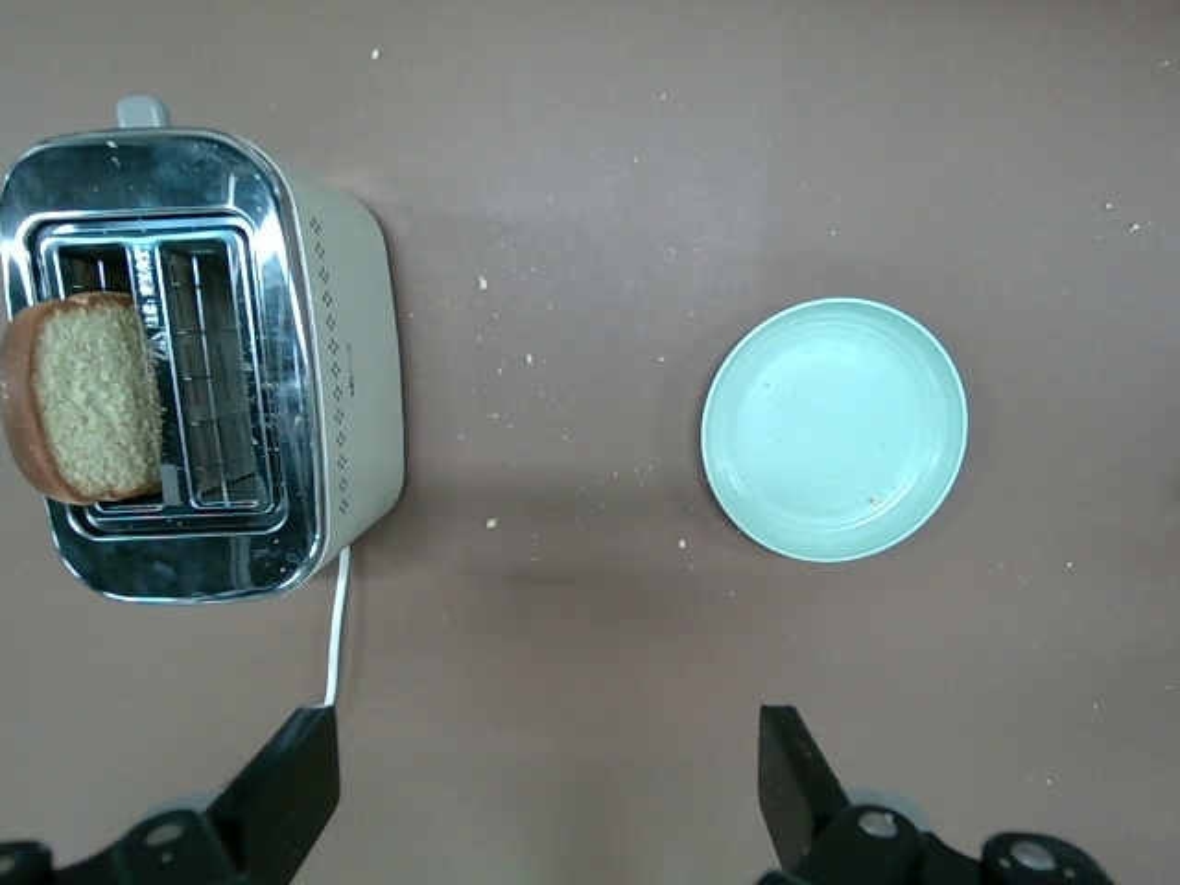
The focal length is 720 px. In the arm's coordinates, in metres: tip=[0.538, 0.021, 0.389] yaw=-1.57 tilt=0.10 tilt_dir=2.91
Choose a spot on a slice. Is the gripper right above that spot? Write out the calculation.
Slice: pixel (80, 397)
Going straight down, the gripper lands at: (594, 435)
Offset right in the image ≈ -0.244 m
Offset up in the image ≈ 0.058 m
Image right, in the arm's axes = (cos(yaw), sin(yaw)) = (cos(-1.57), sin(-1.57)) = (0.001, -1.000)
Image up, in the arm's axes = (-sin(yaw), cos(yaw)) = (1.000, 0.001)
Move = offset right × image right + offset up × image up = -0.244 × (0.001, -1.000) + 0.058 × (1.000, 0.001) = (0.058, 0.244) m
Goal = tip + move = (0.538, 0.021) + (0.058, 0.244) = (0.596, 0.265) m
Distance to move = √(0.058² + 0.244²) = 0.251 m
Lined up (within 0.02 m)? 0.251 ≥ 0.02, so no
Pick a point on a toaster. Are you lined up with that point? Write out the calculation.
Toaster: pixel (251, 266)
Going straight down, the gripper lands at: (594, 435)
Offset right in the image ≈ -0.165 m
Offset up in the image ≈ 0.119 m
Image right, in the arm's axes = (cos(yaw), sin(yaw)) = (cos(-1.57), sin(-1.57)) = (0.001, -1.000)
Image up, in the arm's axes = (-sin(yaw), cos(yaw)) = (1.000, 0.001)
Move = offset right × image right + offset up × image up = -0.165 × (0.001, -1.000) + 0.119 × (1.000, 0.001) = (0.119, 0.165) m
Goal = tip + move = (0.538, 0.021) + (0.119, 0.165) = (0.657, 0.186) m
Distance to move = √(0.119² + 0.165²) = 0.203 m
Lined up (within 0.02 m)? 0.203 ≥ 0.02, so no
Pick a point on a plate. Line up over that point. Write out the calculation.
Plate: pixel (834, 424)
Going straight down, the gripper lands at: (594, 435)
Offset right in the image ≈ 0.182 m
Offset up in the image ≈ 0.006 m
Image right, in the arm's axes = (cos(yaw), sin(yaw)) = (cos(-1.57), sin(-1.57)) = (0.001, -1.000)
Image up, in the arm's axes = (-sin(yaw), cos(yaw)) = (1.000, 0.001)
Move = offset right × image right + offset up × image up = 0.182 × (0.001, -1.000) + 0.006 × (1.000, 0.001) = (0.006, -0.182) m
Goal = tip + move = (0.538, 0.021) + (0.006, -0.182) = (0.544, -0.161) m
Distance to move = √(0.006² + (-0.182)²) = 0.182 m
Already lined up (within 0.02 m)? 0.182 ≥ 0.02, so no
